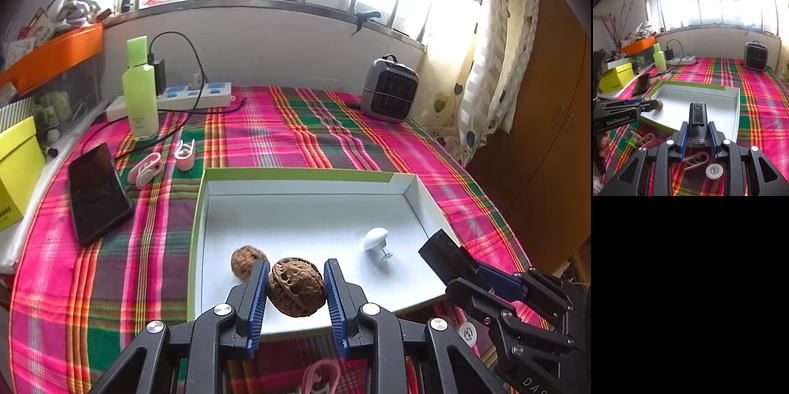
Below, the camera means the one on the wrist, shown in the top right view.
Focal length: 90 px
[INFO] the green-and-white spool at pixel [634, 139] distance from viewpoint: 15.9cm
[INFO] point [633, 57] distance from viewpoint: 54.4cm
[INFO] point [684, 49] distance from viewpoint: 61.7cm
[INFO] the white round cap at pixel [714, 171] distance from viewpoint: 10.4cm
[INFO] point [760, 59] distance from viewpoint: 29.9cm
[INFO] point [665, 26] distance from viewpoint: 54.1cm
